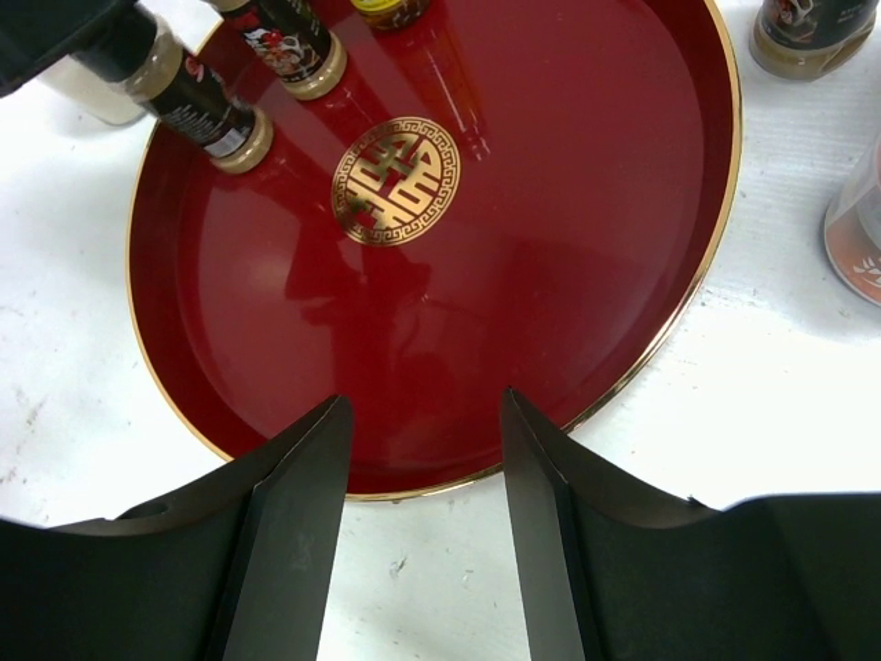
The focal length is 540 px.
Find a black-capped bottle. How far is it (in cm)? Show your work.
Position in the image: (135, 54)
Edges: (106, 29), (267, 152)
Size in pixels = √((267 - 106)² + (152 - 29)²) = 203 px
True size ≈ 9.4 cm
Depth = focal length × true size / size in pixels = 540 × 9.4 / 203 = 25.0 cm
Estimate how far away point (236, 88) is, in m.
0.33
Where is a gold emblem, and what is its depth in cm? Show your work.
Position in the image: (395, 179)
Edges: (345, 232), (446, 131)
Size in pixels = √((446 - 345)² + (232 - 131)²) = 143 px
True size ≈ 7.0 cm
Depth = focal length × true size / size in pixels = 540 × 7.0 / 143 = 26.4 cm
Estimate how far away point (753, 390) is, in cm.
19.6
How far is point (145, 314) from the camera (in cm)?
28.2
